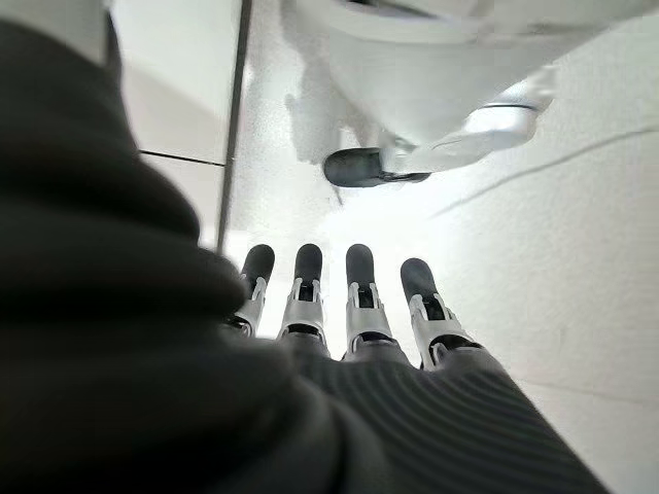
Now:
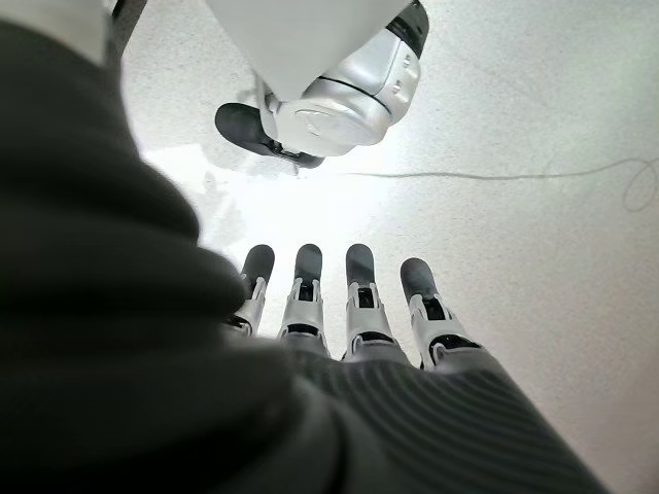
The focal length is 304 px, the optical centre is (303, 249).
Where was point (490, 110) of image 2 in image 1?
[606, 44]
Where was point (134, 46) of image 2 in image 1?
[244, 140]
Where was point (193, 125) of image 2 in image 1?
[306, 183]
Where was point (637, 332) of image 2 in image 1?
out of view
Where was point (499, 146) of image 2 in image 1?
[633, 77]
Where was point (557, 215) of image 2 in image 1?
out of view
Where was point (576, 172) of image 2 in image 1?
out of view
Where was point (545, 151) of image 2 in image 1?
out of view
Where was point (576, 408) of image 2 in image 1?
out of view
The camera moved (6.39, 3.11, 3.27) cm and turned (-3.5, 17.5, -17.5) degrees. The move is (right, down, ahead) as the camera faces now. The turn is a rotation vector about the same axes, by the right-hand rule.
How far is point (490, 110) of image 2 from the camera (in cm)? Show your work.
Same point in image 1: (606, 44)
Lens distortion: too large to triangulate
Depth by eye: about 55.5 cm
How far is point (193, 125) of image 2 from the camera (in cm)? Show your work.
Same point in image 1: (306, 183)
Lens distortion: small
Without the rotation = (306, 183) rotated by (3.5, -17.5, 17.5) degrees = (235, 150)
Parallax in x = 235 - 193 = 42 px
Pixels from centre = 235 - 303 = -68 px
Depth = (focal length * move right - pixels from centre * move ahead) / parallax = (304 * 6.39 - (-68) * 3.27) / 42 = (1942.56 - (-222.36)) / 42 = 2164.92 / 42 = 51.5 cm
